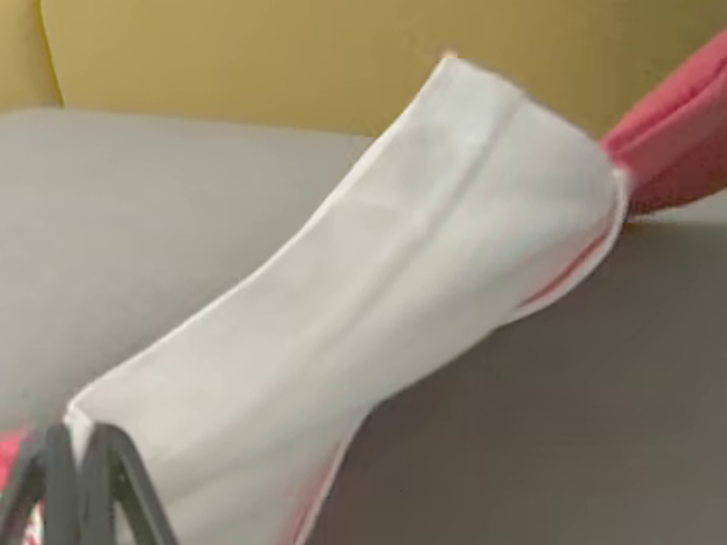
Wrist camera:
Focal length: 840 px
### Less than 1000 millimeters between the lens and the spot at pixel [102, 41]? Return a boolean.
false

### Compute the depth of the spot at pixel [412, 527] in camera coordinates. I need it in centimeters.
The spot at pixel [412, 527] sits about 28.9 centimeters away.

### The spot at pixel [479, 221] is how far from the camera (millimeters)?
Its depth is about 174 millimeters.

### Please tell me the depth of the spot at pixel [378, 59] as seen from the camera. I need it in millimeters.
About 941 millimeters.

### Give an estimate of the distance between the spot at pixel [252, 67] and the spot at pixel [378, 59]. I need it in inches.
Around 8.6 inches.

